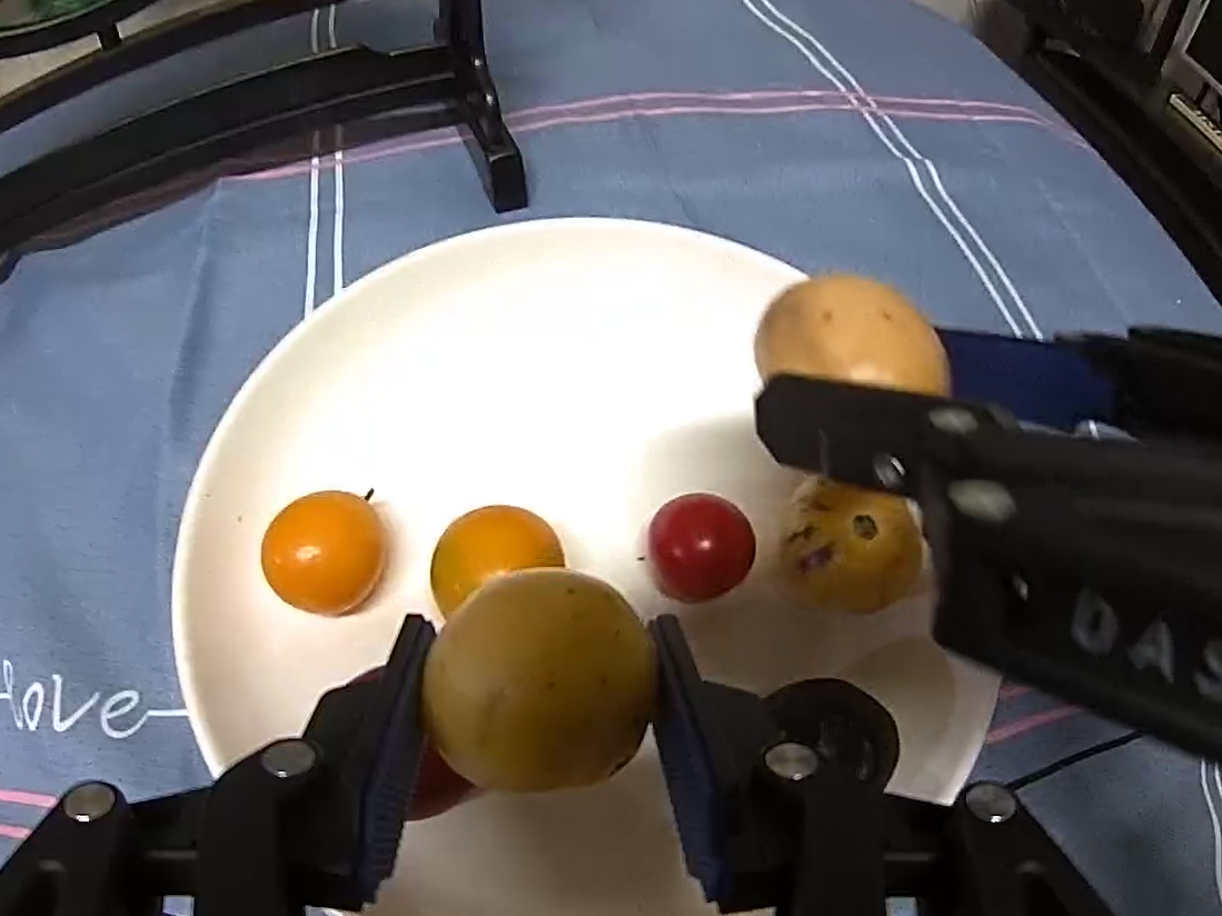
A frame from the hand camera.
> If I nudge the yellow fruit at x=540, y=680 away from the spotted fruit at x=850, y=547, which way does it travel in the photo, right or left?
left
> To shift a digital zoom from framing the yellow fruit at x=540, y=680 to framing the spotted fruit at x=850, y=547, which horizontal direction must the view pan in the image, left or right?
right
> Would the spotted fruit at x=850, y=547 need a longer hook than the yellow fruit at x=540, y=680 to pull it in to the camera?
yes
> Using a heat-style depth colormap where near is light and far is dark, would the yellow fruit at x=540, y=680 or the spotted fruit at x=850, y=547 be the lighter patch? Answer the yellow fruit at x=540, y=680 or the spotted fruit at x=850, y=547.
the yellow fruit
